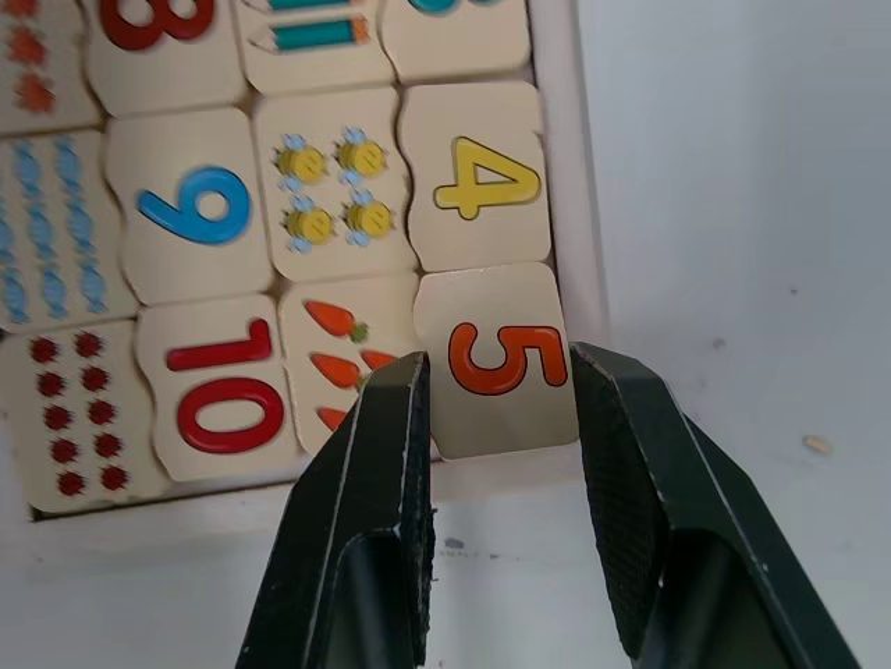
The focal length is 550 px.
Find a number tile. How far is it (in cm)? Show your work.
Location: (490, 324)
Opposite edges: (482, 269), (507, 451)
Size in the image = √((507 - 482)² + (451 - 269)²) = 184 px
Physical size ≈ 3.7 cm
Distance from the camera = focal length · physical size / size in the image = 550 · 3.7 / 184 = 11.1 cm
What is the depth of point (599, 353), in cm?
9.5
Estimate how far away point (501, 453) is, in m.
0.114
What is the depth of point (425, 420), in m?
0.092
